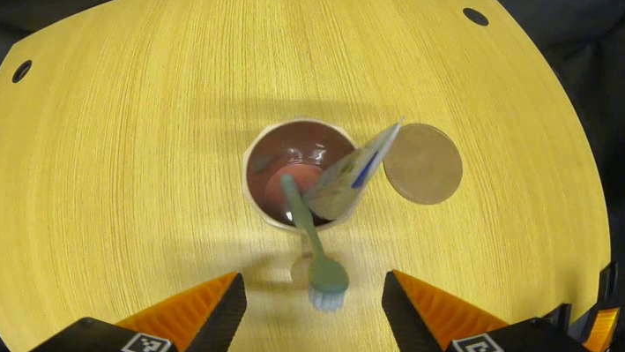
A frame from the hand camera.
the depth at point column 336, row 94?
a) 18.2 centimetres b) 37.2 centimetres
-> b
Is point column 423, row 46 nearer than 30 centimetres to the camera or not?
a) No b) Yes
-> a
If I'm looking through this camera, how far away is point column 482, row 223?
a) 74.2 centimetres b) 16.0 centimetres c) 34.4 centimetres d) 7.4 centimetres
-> c
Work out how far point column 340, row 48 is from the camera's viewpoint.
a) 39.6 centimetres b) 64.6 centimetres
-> a
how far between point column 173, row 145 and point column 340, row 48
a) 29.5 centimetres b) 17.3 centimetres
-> a
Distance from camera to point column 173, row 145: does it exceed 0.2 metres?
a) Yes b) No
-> a
